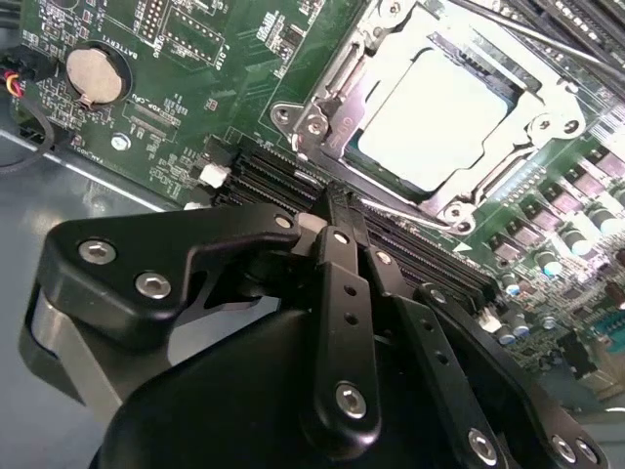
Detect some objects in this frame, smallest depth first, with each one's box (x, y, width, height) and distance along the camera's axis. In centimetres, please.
black RAM slot: [507, 0, 118, 100]; 12.3 cm
black cable connector: [0, 45, 59, 37]; 13.4 cm
cylindrical capacitor: [589, 208, 33, 27]; 15.9 cm
black RAM slot: [215, 143, 282, 165]; 16.1 cm
cylindrical capacitor: [561, 230, 32, 26]; 16.7 cm
cylindrical capacitor: [535, 251, 28, 26]; 17.5 cm
cylindrical capacitor: [501, 274, 20, 22]; 18.3 cm
cylindrical capacitor: [604, 281, 21, 29]; 18.7 cm
cylindrical capacitor: [510, 314, 19, 23]; 20.0 cm
cylindrical capacitor: [540, 315, 17, 15]; 20.5 cm
cylindrical capacitor: [495, 324, 21, 22]; 20.5 cm
cylindrical capacitor: [549, 350, 14, 15]; 21.9 cm
cylindrical capacitor: [538, 357, 14, 14]; 22.3 cm

